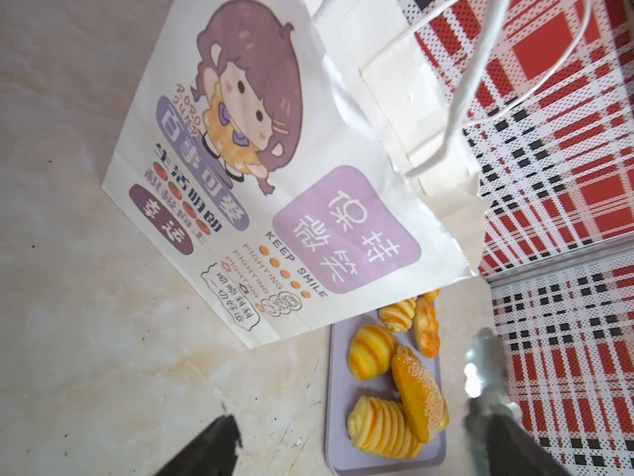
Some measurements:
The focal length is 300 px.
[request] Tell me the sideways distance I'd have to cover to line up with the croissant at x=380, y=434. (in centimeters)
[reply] right: 2.8 cm
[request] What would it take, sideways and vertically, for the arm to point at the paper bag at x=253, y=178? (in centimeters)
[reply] left: 6.6 cm, then up: 4.6 cm
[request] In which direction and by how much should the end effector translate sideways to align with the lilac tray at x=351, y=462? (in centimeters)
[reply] left: 1.0 cm
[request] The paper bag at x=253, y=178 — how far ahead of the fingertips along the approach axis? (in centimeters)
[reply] 13.2 cm
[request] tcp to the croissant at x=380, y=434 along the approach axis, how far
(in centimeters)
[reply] 19.2 cm
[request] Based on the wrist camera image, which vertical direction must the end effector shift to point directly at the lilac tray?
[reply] down
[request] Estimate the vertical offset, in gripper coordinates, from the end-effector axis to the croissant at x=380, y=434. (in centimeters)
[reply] down: 27.3 cm
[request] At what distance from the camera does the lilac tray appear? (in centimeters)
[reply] 39.2 cm
